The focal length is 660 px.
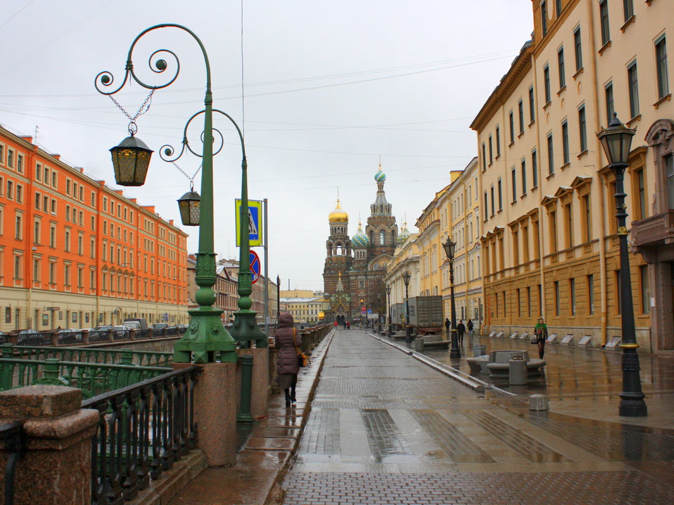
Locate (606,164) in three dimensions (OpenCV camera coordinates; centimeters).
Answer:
(1182, -386, 2864)

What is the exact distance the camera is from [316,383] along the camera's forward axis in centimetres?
1703

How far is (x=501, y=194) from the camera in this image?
153ft

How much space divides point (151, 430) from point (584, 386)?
12.2 meters

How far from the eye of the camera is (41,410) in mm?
3054

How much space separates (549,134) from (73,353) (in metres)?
29.2

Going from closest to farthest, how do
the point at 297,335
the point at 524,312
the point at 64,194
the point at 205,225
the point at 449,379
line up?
the point at 205,225
the point at 297,335
the point at 449,379
the point at 524,312
the point at 64,194

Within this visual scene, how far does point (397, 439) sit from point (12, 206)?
49644 mm

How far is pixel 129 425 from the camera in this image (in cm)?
478

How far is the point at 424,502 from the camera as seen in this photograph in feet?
19.9

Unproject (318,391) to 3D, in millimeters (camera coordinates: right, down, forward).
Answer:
(-456, 3376, 16016)

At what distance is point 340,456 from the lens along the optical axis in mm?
8275

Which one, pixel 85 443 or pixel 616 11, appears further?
pixel 616 11

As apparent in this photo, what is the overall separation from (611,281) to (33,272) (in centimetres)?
4489

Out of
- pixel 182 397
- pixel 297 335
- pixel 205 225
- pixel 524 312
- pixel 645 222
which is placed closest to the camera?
pixel 182 397

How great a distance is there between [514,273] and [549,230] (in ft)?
26.2

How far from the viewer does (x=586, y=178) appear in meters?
30.0

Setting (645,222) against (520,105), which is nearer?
(645,222)

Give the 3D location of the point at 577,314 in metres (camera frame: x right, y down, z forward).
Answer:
(11.85, 3.06, 32.22)

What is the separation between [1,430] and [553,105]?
35916 mm

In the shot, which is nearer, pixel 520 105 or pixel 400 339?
pixel 520 105

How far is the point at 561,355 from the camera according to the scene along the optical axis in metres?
25.6

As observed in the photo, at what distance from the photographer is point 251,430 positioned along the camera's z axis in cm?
915
